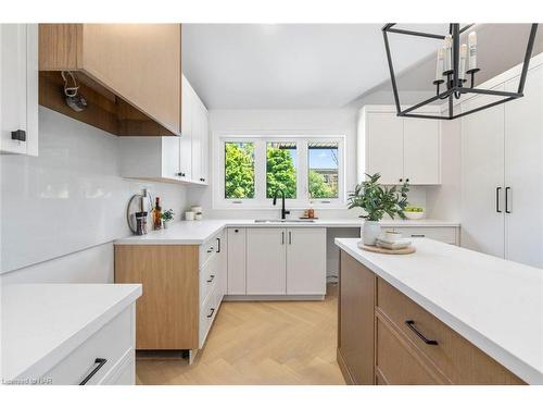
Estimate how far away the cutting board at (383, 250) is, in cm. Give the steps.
Edge pixels: (358, 247), (415, 250)
Real size ≈ 29.8 cm
Size in pixels = √((415 − 358)² + (250 − 247)²) = 57 px
Focal length ≈ 280 px
Depth = focal length × real size ÷ size in pixels = 280 × 29.8 ÷ 57 = 146.4 cm
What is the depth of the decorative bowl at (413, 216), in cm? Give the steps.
Edge pixels: (405, 215), (424, 215)
Real size ≈ 22.4 cm
Size in pixels = 424 − 405 = 19 px
Depth = focal length × real size ÷ size in pixels = 280 × 22.4 ÷ 19 = 330.1 cm
